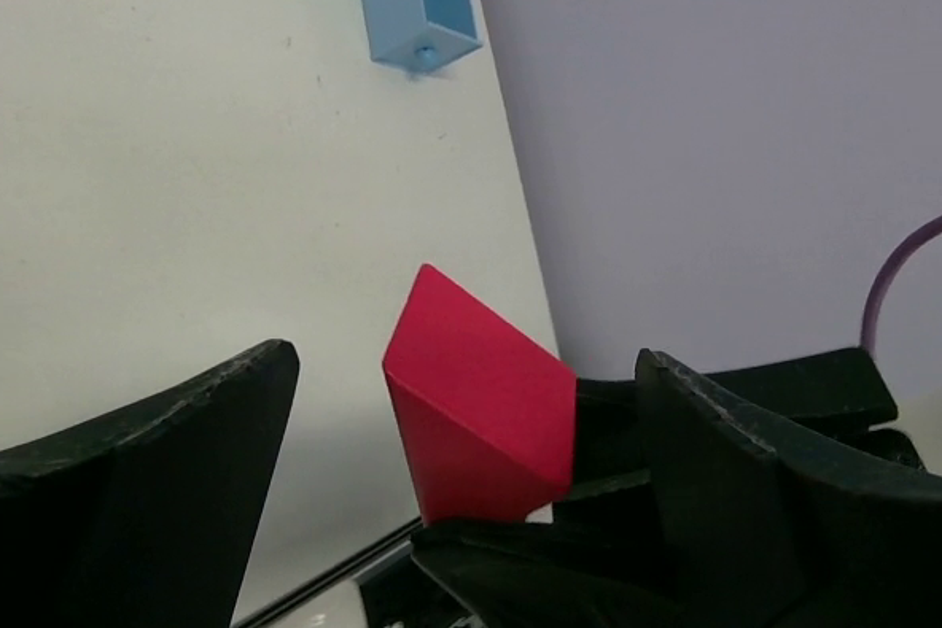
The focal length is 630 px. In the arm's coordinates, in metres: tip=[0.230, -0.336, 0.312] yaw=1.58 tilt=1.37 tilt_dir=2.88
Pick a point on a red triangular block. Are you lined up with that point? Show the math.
Red triangular block: at (481, 399)
Going straight down, the gripper lands at: (28, 440)
Error right in the picture ≈ -0.025 m, ignoring height (the point only appears right of the landing spot because of the viewpoint)
Error up in the picture ≈ -0.016 m, ignoring height (the point only appears above the landing spot because of the viewpoint)
Picture right, in the arm's axes = (cos(yaw), sin(yaw)) = (cos(1.58), sin(1.58)) = (-0.009, 1.000)
Picture up, in the arm's axes = (-sin(yaw), cos(yaw)) = (-1.000, -0.009)
Move = error right × picture right + error up × picture up = -0.025 × (-0.009, 1.000) + (-0.016) × (-1.000, -0.009) = (0.016, -0.025) m
New position = tip + move = (0.230, -0.336) + (0.016, -0.025) = (0.246, -0.361) m
Distance to move = √(0.016² + (-0.025)²) = 0.030 m
Lined up (within 0.02 m)? 0.030 ≥ 0.02, so no
